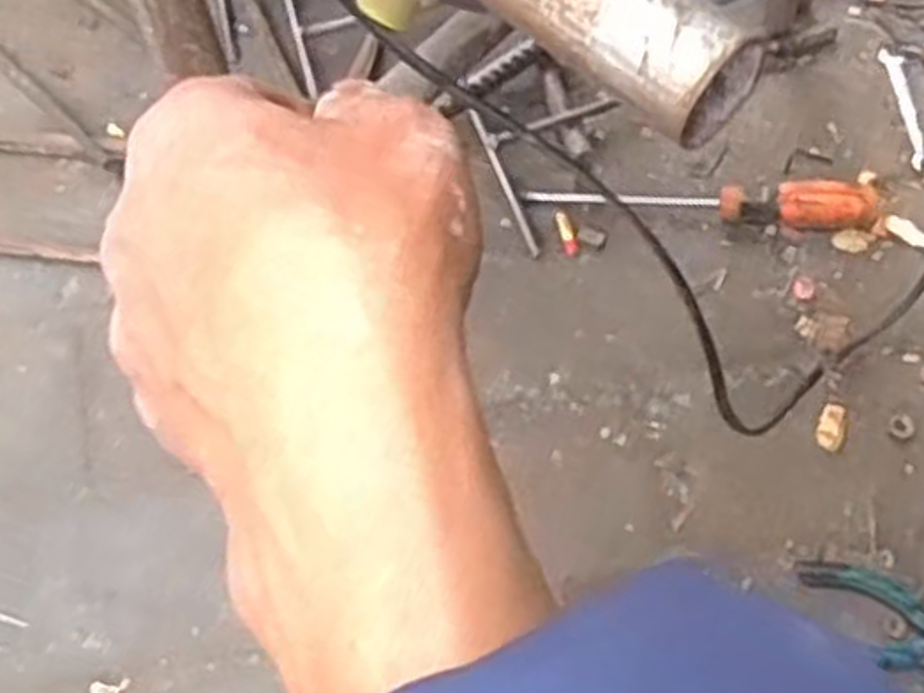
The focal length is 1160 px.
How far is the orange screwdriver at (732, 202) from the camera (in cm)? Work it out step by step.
Opposite edges: (522, 200), (881, 200)
Actual size across the view: about 25.7 cm
Apparent size = 881 - 522 = 359 px
Depth = focal length * actual size / apparent size = 1160 * 25.7 / 359 = 83.0 cm
